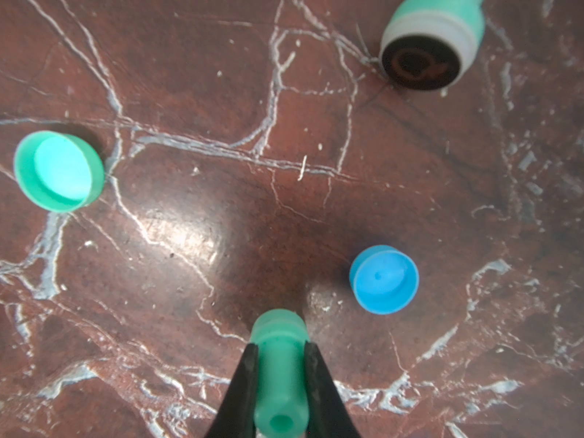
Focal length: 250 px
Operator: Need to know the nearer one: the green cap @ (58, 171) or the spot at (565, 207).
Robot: The green cap @ (58, 171)
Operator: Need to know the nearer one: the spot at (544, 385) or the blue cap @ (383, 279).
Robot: The blue cap @ (383, 279)
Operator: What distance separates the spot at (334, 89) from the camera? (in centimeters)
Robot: Around 9.1 cm
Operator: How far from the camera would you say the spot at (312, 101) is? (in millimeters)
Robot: Around 91 mm
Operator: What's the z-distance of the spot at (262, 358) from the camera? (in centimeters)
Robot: Around 8.5 cm
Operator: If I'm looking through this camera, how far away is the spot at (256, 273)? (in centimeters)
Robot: Around 10.6 cm
